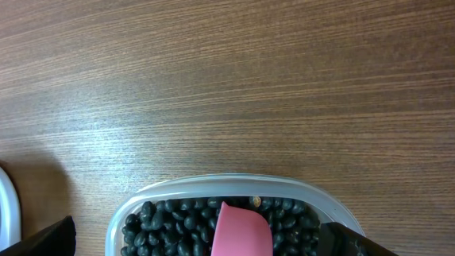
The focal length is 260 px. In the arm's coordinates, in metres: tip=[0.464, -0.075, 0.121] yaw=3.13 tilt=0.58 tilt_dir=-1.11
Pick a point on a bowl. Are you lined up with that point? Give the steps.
Bowl: pixel (225, 184)
Where the gripper would land: (233, 204)
Offset right in the image: about -0.004 m
Offset up in the image: about 0.013 m
Image right, in the arm's axes = (cos(yaw), sin(yaw)) = (cos(3.13), sin(3.13)) = (-1.000, 0.012)
Image up, in the arm's axes = (-sin(yaw), cos(yaw)) = (-0.012, -1.000)
Move = offset right * image right + offset up * image up = -0.004 * (-1.000, 0.012) + 0.013 * (-0.012, -1.000) = (0.004, -0.013) m
New position = tip + move = (0.464, -0.075) + (0.004, -0.013) = (0.468, -0.088) m
Distance to move = sqrt(0.004^2 + (-0.013)^2) = 0.014 m
Lined up (within 0.02 m)? 0.014 < 0.02, so yes
